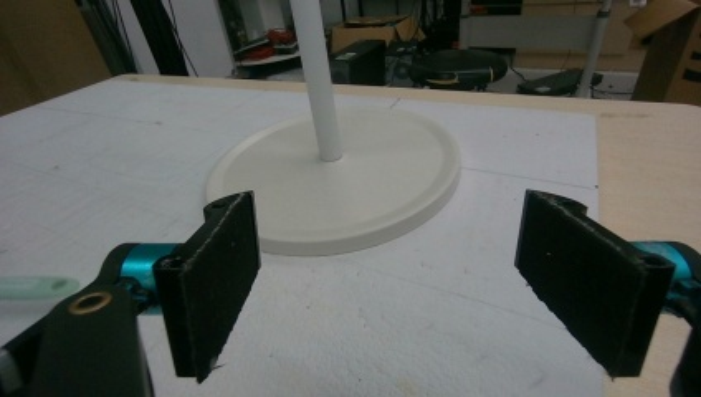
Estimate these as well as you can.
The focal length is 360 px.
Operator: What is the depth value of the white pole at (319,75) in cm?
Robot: 25.1 cm
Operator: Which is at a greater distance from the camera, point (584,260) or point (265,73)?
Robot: Point (265,73)
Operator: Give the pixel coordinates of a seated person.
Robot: I'd need a view that shows the seated person, and this one doesn't.
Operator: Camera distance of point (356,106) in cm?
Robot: 38.0 cm
